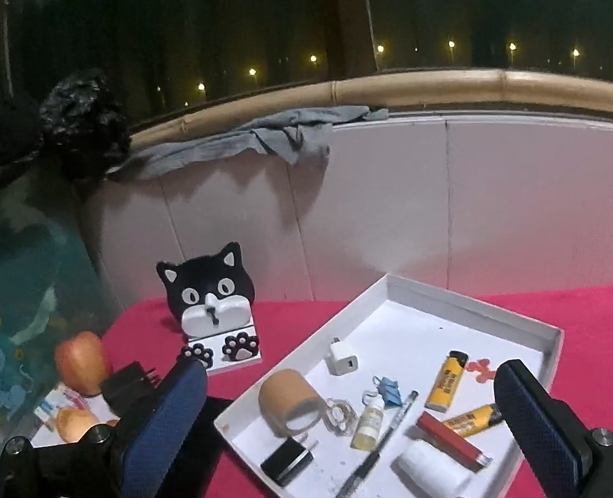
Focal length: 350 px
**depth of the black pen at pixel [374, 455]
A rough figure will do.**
27 cm.

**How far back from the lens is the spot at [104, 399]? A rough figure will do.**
34 cm.

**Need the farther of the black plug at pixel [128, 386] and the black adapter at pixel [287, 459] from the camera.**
The black plug.

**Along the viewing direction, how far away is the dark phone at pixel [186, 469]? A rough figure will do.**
28 cm.

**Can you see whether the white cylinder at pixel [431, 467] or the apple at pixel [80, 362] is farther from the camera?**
The apple.

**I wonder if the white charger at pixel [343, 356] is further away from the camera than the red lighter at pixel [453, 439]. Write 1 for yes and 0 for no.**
1

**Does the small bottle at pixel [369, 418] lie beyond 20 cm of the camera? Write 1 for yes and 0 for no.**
1

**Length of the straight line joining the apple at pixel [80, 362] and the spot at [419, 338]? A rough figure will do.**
44 cm.

